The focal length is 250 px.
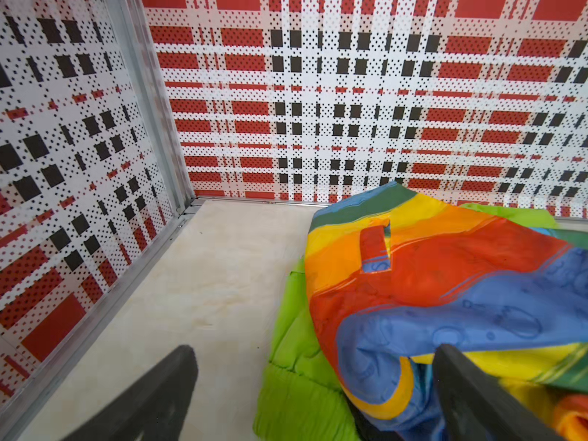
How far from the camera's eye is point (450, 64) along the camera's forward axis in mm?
391

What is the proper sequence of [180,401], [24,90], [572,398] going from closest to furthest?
[180,401]
[572,398]
[24,90]

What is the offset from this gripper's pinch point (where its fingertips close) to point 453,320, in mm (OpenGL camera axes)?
(85, -3, -41)

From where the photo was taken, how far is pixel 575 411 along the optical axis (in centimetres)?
10.5

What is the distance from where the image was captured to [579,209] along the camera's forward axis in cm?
48.9

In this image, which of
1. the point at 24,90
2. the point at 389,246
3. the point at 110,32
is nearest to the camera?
the point at 389,246

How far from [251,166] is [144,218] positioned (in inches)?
8.72

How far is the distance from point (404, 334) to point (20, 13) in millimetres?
464

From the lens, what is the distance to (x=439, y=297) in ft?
0.53

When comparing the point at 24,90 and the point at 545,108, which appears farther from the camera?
the point at 545,108

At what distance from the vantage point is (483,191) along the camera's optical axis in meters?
0.51

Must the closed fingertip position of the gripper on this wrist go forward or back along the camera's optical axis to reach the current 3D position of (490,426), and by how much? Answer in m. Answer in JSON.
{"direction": "back", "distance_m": 0.032}

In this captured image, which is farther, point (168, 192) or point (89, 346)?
point (168, 192)

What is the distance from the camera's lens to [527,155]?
1.486 feet

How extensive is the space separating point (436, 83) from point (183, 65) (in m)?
0.44

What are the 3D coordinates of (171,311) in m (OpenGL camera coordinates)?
(-0.151, -0.106, -0.322)

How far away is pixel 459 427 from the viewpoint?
0.08 meters

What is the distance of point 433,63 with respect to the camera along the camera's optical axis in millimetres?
394

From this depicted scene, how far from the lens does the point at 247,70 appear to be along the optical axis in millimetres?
436

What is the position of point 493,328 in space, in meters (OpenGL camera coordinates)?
(0.110, -0.056, -0.128)

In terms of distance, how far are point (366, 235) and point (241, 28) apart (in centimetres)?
37.7

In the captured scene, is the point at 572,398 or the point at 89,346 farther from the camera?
the point at 89,346

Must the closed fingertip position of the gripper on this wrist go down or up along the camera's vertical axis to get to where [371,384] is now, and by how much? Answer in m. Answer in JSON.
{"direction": "down", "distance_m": 0.037}

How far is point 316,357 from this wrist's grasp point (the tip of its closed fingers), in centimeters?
13.4

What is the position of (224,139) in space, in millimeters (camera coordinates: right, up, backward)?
(-137, 153, -509)

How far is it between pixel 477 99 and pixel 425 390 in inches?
18.35

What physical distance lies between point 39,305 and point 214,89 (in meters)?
0.38
